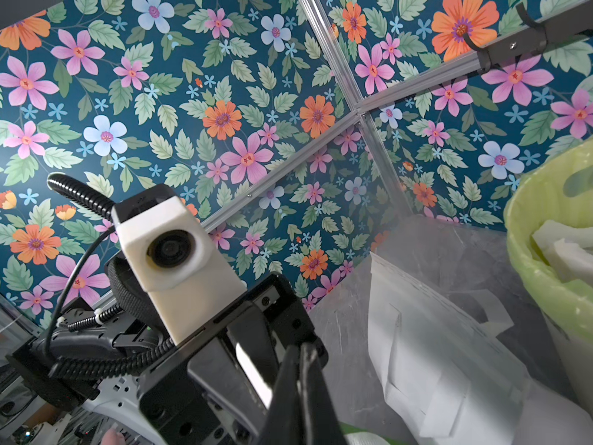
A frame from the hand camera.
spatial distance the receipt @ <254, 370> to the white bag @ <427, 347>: 276 millimeters
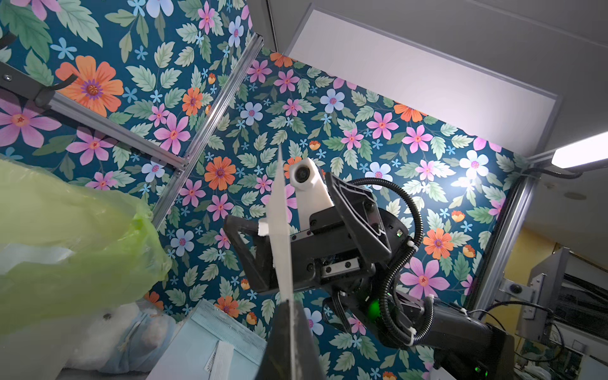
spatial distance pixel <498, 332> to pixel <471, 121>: 672 millimeters
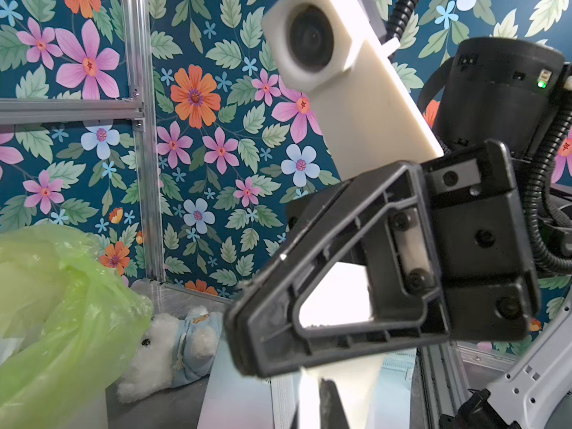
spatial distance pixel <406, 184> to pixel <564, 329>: 377 millimeters
